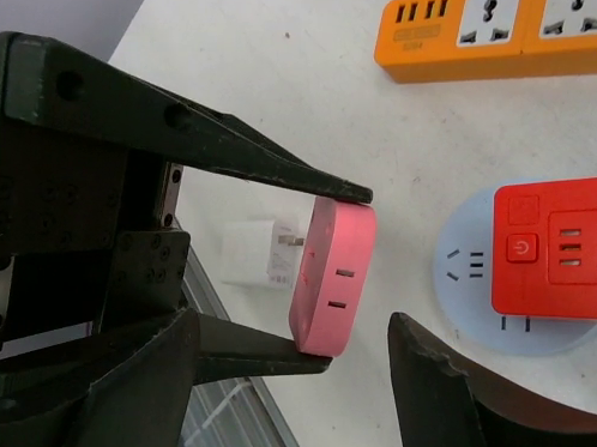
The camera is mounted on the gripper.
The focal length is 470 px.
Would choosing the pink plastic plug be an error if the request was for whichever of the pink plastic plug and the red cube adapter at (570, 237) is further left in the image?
no
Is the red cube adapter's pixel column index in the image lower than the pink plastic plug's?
no
